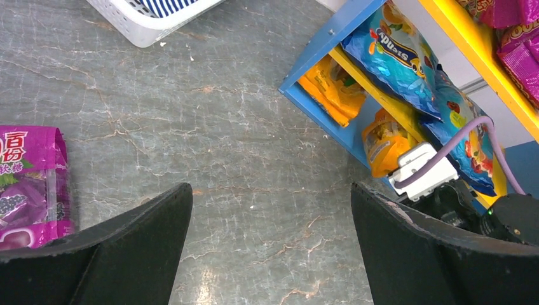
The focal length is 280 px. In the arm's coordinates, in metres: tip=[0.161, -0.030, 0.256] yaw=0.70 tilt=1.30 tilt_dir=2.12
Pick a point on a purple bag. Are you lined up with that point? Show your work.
Purple bag: pixel (36, 222)
Where the gripper would land if it went straight down: (175, 230)
Offset right in the picture ≈ -0.131 m
Offset up in the picture ≈ -0.005 m (measured in the arm's xy plane; from this camera angle, the point appears above the landing spot)
Picture right, in the arm's axes = (cos(yaw), sin(yaw)) = (cos(0.70), sin(0.70)) = (0.765, 0.644)
Picture up, in the arm's axes = (-sin(yaw), cos(yaw)) = (-0.644, 0.765)
Move = offset right × picture right + offset up × picture up = -0.131 × (0.765, 0.644) + (-0.005) × (-0.644, 0.765) = (-0.097, -0.088) m
New position = tip + move = (0.161, -0.030) + (-0.097, -0.088) = (0.064, -0.118) m
Length of the move = √((-0.097)² + (-0.088)²) = 0.131 m
Lined up (within 0.02 m)? 0.131 ≥ 0.02, so no
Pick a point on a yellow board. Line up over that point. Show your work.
Yellow board: pixel (399, 109)
Where the gripper would land if it went straight down: (175, 230)
Offset right in the picture ≈ 0.304 m
Offset up in the picture ≈ 0.194 m
Picture right, in the arm's axes = (cos(yaw), sin(yaw)) = (cos(0.70), sin(0.70)) = (0.765, 0.644)
Picture up, in the arm's axes = (-sin(yaw), cos(yaw)) = (-0.644, 0.765)
Move = offset right × picture right + offset up × picture up = 0.304 × (0.765, 0.644) + 0.194 × (-0.644, 0.765) = (0.108, 0.344) m
New position = tip + move = (0.161, -0.030) + (0.108, 0.344) = (0.269, 0.314) m
Length of the move = √(0.108² + 0.344²) = 0.361 m
Already lined up (within 0.02 m)? 0.361 ≥ 0.02, so no
